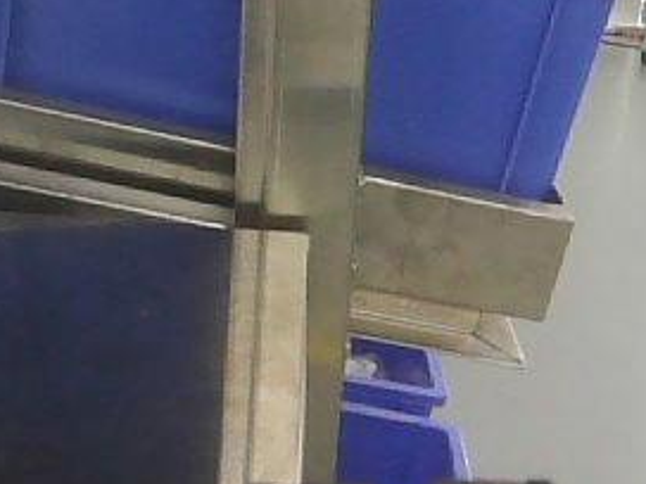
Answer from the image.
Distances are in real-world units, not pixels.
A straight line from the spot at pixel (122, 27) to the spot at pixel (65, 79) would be forty-four millimetres long.
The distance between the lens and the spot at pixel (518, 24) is six hundred forty-two millimetres.
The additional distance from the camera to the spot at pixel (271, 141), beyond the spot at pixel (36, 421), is one hundred seventy-nine millimetres.
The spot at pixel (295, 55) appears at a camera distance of five hundred seventy-six millimetres.
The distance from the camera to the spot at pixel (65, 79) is six hundred fifty-seven millimetres.
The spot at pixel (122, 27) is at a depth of six hundred forty-eight millimetres.
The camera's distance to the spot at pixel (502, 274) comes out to six hundred sixty-seven millimetres.
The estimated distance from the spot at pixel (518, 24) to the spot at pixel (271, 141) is one hundred fifty-eight millimetres.
